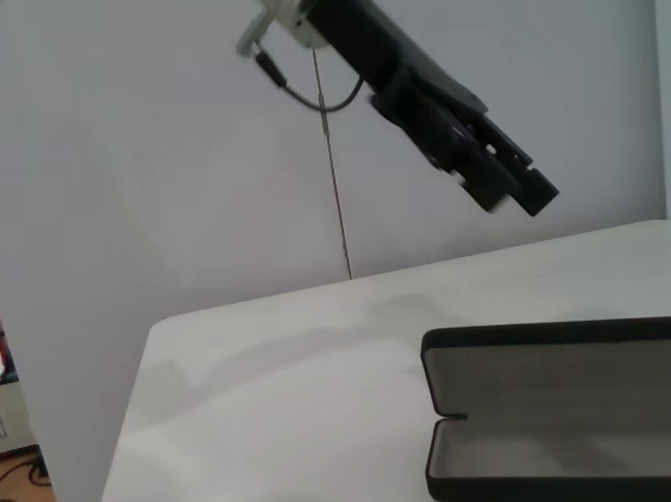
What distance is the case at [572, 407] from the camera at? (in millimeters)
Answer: The case at [572, 407] sits about 433 millimeters away.
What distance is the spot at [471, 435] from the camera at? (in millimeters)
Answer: The spot at [471, 435] sits about 454 millimeters away.
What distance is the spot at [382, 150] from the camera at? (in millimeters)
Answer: The spot at [382, 150] sits about 770 millimeters away.
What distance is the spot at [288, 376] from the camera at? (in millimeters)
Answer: The spot at [288, 376] sits about 592 millimeters away.
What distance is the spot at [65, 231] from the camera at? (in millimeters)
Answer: The spot at [65, 231] sits about 762 millimeters away.
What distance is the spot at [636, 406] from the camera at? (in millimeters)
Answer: The spot at [636, 406] sits about 420 millimeters away.
